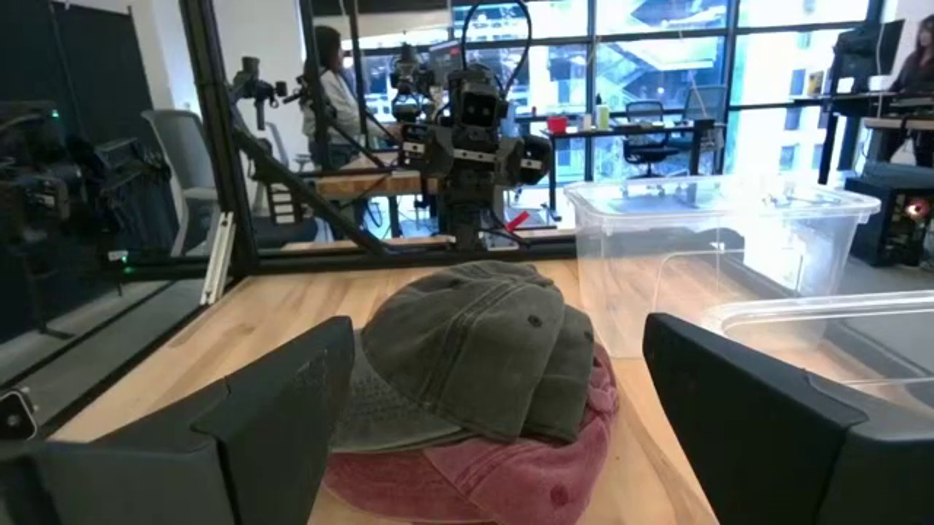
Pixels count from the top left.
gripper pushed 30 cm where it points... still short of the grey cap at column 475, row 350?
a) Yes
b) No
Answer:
b
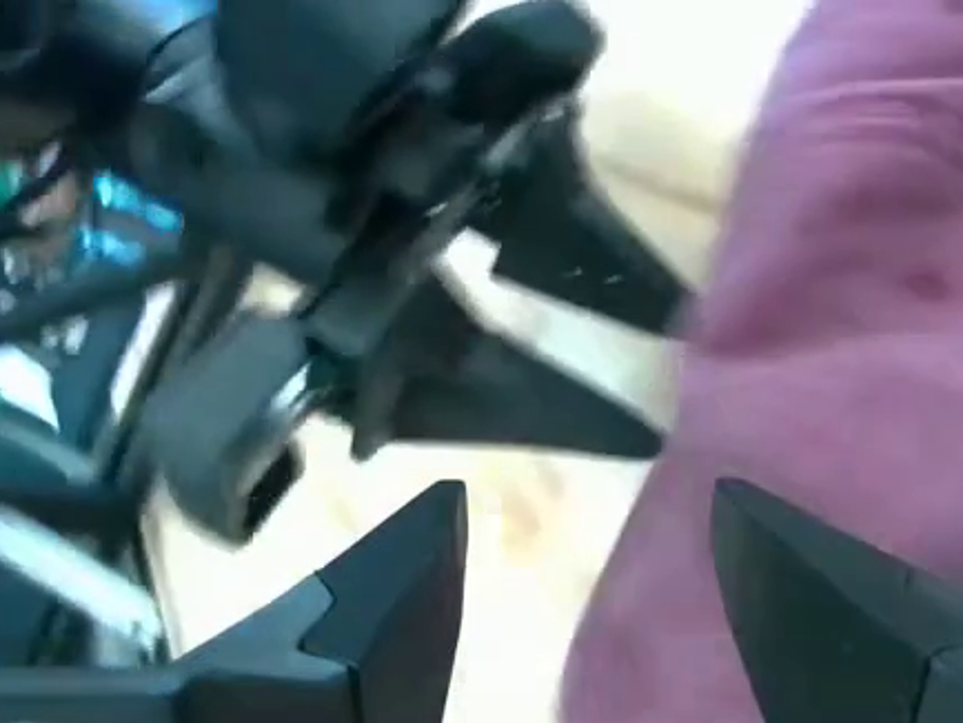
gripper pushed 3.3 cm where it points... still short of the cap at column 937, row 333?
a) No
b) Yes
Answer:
b
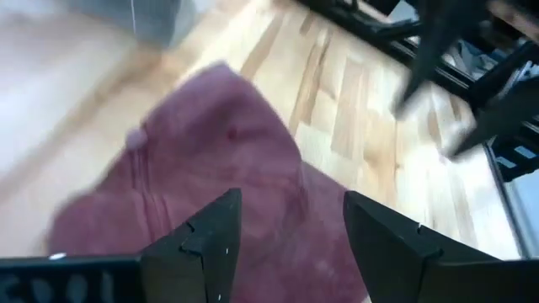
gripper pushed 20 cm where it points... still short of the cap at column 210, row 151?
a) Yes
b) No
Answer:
b
